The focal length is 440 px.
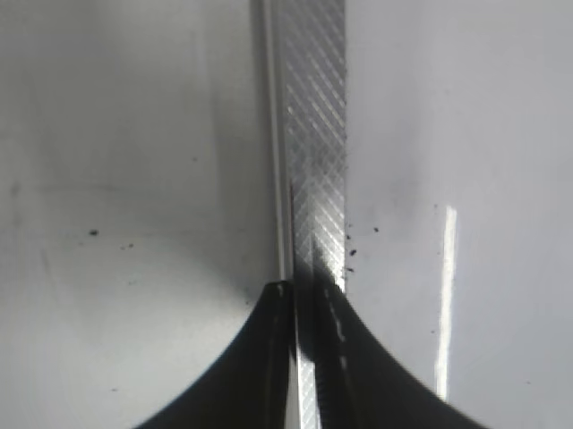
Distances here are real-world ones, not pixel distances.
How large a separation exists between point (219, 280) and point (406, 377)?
6.1 centimetres

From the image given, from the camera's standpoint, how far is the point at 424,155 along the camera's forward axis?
0.125 metres

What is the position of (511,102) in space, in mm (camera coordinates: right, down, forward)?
(64, -28, 127)

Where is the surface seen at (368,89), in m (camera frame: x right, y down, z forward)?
(0.021, -0.029, 0.114)

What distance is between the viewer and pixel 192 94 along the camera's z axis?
0.104 metres

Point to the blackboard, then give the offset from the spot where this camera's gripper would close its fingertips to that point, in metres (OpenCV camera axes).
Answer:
(448, 179), offset (0.044, -0.041, 0.009)

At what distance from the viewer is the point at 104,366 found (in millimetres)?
121

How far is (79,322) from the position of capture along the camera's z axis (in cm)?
11.5

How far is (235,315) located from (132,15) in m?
0.082

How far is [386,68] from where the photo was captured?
0.114 metres

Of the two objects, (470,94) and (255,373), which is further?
(470,94)

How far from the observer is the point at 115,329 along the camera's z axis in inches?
4.66

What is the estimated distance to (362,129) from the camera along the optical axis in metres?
0.117

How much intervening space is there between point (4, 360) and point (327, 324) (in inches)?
3.36

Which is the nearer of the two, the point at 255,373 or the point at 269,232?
the point at 255,373

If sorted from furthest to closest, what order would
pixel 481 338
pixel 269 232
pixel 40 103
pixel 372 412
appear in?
pixel 481 338, pixel 269 232, pixel 40 103, pixel 372 412

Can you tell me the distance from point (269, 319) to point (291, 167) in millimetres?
35

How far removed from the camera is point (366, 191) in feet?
0.403
